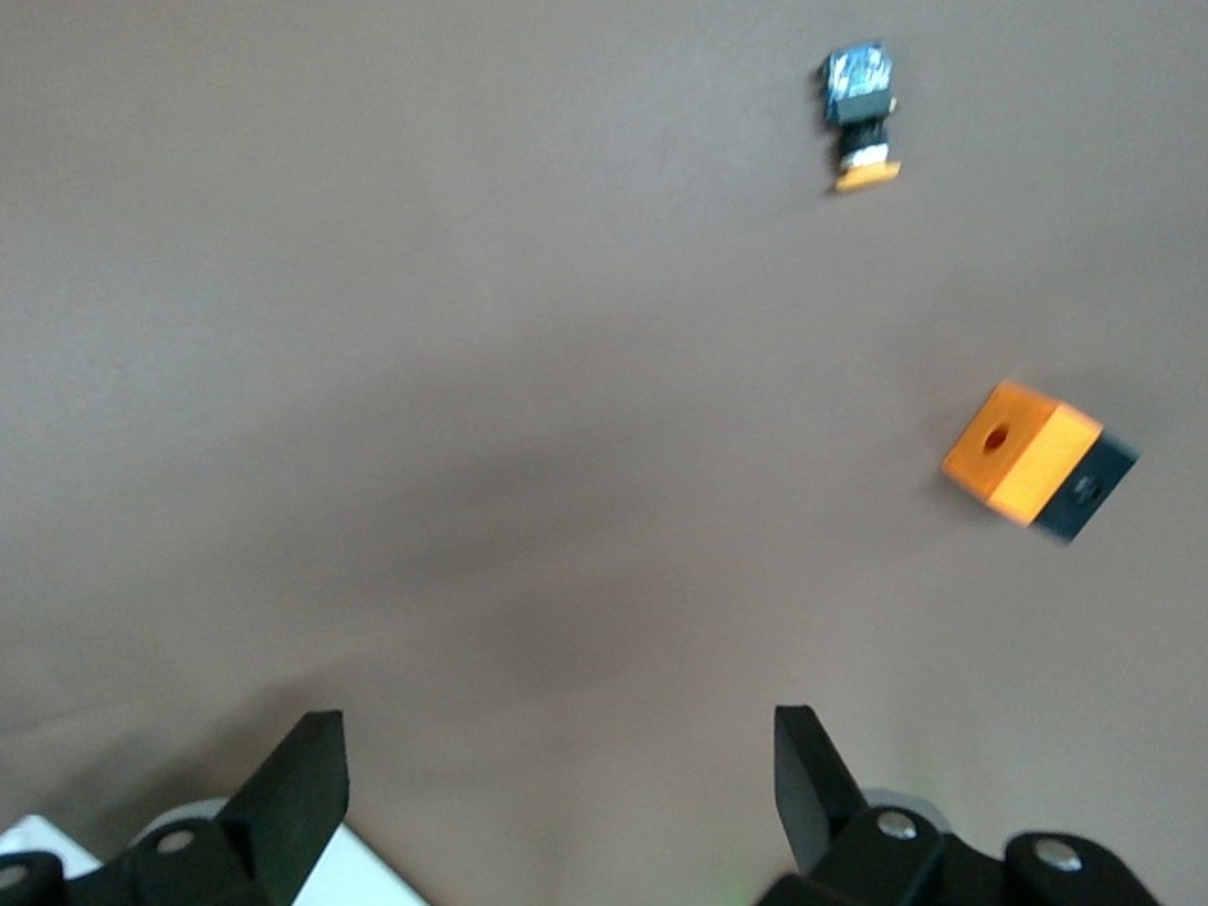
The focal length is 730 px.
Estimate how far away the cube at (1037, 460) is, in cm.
45.3
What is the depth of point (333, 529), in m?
0.56
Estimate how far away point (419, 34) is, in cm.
45.1
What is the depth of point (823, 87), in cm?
45.5
